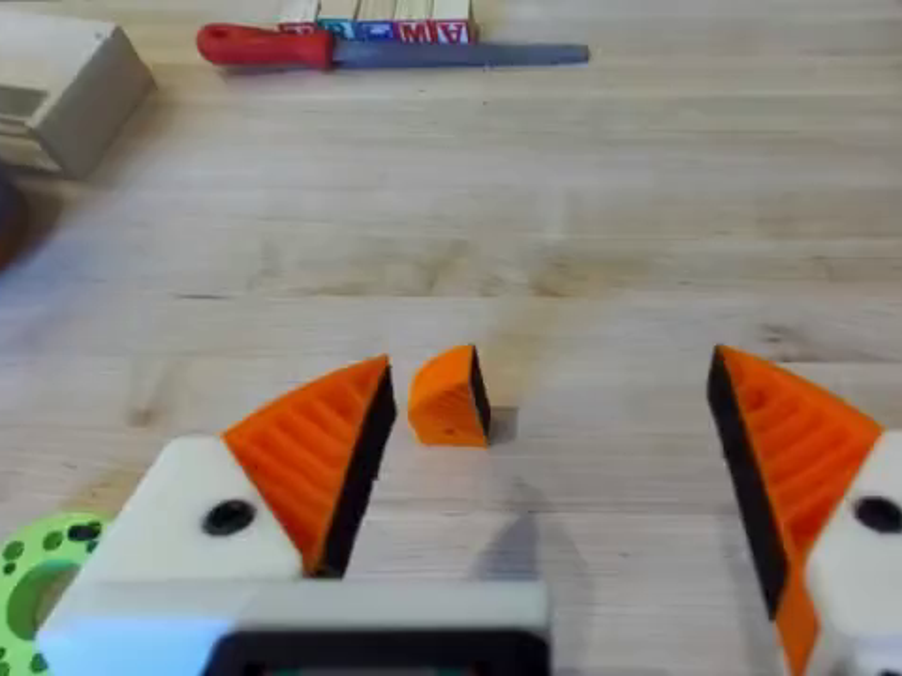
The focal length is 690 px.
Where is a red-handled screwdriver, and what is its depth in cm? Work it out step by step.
Pixel: (233, 46)
Opposite edges: (197, 43), (588, 58)
Apparent span = √((588 - 197)² + (58 - 43)²) = 391 px
Actual span ≈ 30.7 cm
Distance = focal length × actual span / apparent span = 690 × 30.7 / 391 = 54.2 cm
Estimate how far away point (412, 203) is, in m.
0.48
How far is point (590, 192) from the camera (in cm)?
48.2
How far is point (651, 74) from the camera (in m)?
0.54
